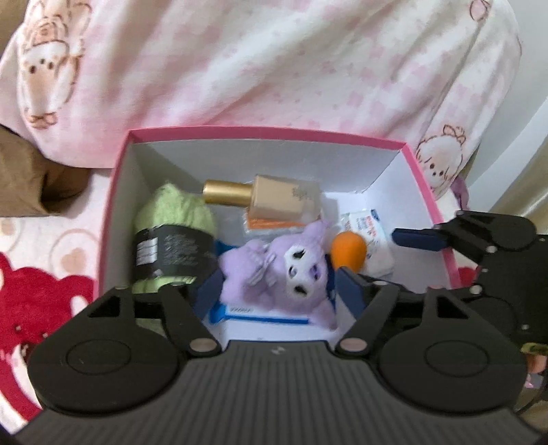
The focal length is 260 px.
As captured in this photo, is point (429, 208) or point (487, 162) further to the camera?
point (487, 162)

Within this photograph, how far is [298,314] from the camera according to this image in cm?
21.5

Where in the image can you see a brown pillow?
(31, 178)

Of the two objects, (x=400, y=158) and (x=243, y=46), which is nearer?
(x=243, y=46)

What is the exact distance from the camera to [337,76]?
21.9cm

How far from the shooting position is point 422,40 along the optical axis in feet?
0.607

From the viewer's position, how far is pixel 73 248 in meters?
0.221

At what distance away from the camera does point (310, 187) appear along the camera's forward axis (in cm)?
24.6

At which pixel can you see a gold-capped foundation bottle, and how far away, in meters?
(274, 199), 0.234 meters

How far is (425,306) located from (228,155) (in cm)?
20.8

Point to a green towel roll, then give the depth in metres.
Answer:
[175,212], 0.197 metres

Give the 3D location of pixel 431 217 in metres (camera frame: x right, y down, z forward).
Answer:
(0.153, 0.006, 0.220)

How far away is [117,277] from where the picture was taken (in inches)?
6.31

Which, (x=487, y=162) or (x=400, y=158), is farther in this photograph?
(x=487, y=162)

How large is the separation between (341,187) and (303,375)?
28.7 cm

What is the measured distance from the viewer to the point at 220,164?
246 millimetres

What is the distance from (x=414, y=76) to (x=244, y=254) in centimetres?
24.9

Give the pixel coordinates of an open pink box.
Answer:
[267,132]

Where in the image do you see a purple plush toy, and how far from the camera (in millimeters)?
(291, 270), 216 millimeters

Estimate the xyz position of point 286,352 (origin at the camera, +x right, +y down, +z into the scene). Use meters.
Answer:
(0.003, 0.036, 0.058)

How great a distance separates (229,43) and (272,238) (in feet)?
0.606

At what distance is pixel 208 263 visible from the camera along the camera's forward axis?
20.1 centimetres
